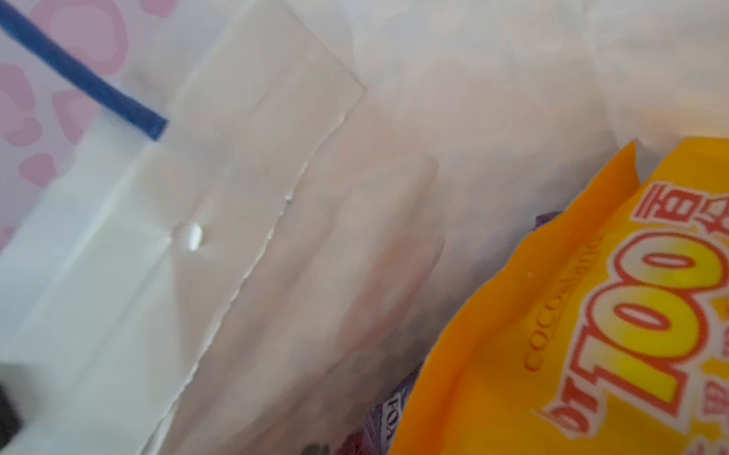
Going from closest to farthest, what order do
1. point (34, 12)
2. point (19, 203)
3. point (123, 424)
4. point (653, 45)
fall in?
point (653, 45) → point (123, 424) → point (34, 12) → point (19, 203)

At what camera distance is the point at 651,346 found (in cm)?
9.3

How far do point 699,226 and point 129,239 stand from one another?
0.423 feet

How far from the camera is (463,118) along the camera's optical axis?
0.458 feet

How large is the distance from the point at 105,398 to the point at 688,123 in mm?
158

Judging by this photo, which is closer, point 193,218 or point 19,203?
point 193,218

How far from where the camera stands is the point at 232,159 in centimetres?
11.6

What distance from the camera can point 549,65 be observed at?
121mm

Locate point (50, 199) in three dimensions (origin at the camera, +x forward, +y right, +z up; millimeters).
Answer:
(103, -64, 6)

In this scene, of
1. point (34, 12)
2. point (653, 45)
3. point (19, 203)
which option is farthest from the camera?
point (19, 203)

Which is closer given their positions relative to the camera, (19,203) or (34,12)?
(34,12)

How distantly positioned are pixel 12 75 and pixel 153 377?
0.394 meters

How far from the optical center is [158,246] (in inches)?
4.47

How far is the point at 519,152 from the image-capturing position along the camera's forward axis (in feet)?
0.505

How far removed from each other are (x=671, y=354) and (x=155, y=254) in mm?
110

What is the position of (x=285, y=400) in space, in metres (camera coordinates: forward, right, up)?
(0.167, -0.026, -0.054)

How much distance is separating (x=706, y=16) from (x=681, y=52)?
0.012 metres

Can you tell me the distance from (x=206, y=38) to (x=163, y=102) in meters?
0.016

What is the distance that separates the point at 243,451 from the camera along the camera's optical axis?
17.0 cm

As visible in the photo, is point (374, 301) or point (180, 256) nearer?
point (180, 256)

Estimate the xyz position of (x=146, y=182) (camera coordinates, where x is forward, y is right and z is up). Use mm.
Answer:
(107, -47, 9)

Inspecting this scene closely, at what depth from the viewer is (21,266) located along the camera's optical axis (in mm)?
106

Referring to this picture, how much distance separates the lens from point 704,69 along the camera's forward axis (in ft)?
0.330
